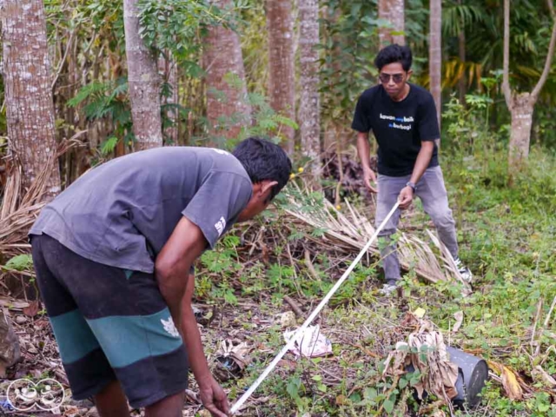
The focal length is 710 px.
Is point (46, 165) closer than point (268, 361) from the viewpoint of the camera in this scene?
No

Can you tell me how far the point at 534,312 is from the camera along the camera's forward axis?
4.54 metres

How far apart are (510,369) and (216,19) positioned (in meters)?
3.26

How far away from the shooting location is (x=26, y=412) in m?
3.72

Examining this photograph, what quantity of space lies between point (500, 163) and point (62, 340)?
7.03 meters

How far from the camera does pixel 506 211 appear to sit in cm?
782

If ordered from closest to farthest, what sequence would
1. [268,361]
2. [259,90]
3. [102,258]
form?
[102,258] → [268,361] → [259,90]

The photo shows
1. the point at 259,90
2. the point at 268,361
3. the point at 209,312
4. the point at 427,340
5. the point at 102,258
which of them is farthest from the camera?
the point at 259,90

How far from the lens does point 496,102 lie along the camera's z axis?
505 inches

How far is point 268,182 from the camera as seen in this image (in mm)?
2824

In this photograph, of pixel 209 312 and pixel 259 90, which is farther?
pixel 259 90

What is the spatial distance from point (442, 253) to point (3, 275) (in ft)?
11.4

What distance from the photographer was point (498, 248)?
244 inches

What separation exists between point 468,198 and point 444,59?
5.85 metres

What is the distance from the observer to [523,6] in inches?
482

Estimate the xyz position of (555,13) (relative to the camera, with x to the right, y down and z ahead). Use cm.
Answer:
(376, -264, 956)

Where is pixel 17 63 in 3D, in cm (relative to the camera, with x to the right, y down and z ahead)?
(-181, -101, 493)

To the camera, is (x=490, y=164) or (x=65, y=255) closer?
(x=65, y=255)

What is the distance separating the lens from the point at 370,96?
5.68 meters

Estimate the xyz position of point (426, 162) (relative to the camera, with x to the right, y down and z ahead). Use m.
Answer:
(1.13, -0.35, 5.37)

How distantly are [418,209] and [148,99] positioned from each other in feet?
10.5

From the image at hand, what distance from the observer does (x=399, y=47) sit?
5.26m

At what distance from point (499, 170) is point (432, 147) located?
143 inches
